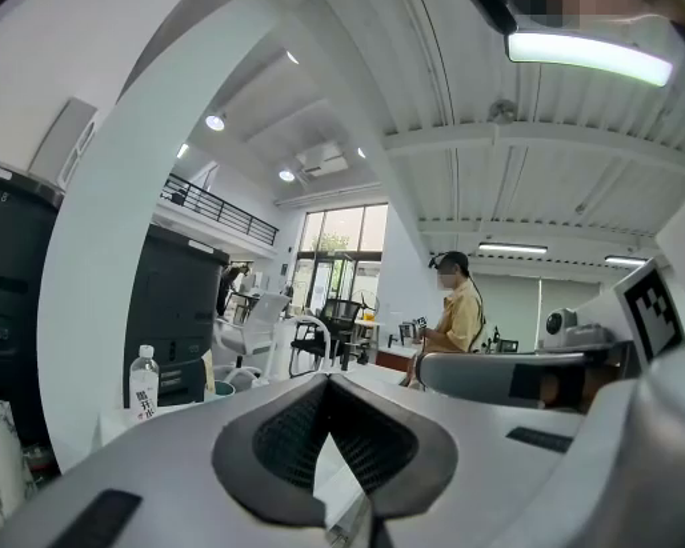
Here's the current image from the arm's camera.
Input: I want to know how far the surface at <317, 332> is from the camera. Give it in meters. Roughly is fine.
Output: About 2.19 m
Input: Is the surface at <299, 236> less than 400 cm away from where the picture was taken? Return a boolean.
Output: False
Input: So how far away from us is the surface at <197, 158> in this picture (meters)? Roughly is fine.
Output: About 4.26 m
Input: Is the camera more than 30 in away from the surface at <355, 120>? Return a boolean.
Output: True
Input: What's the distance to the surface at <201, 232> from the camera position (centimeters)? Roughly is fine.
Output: About 436 cm
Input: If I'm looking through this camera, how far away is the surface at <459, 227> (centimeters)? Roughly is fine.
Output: About 299 cm
